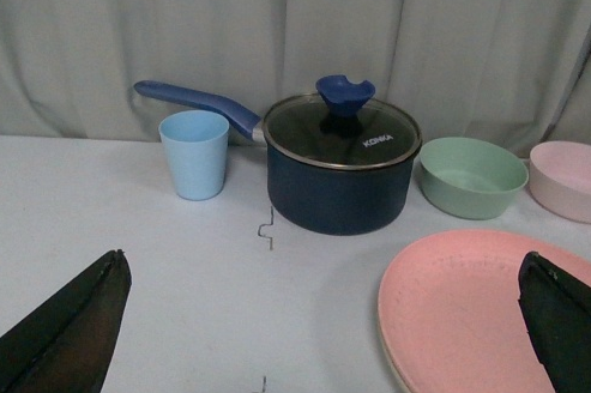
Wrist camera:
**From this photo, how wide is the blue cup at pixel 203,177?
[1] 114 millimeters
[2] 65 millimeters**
[2]

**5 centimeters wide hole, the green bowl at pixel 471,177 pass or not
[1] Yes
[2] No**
[2]

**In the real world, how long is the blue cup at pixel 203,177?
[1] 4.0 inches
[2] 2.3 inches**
[1]

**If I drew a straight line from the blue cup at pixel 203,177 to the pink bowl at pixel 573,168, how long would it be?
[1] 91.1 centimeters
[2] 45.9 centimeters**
[2]

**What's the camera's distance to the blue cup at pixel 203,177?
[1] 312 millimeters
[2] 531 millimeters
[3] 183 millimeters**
[2]

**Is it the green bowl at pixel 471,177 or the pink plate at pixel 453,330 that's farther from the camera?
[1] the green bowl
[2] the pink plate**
[1]

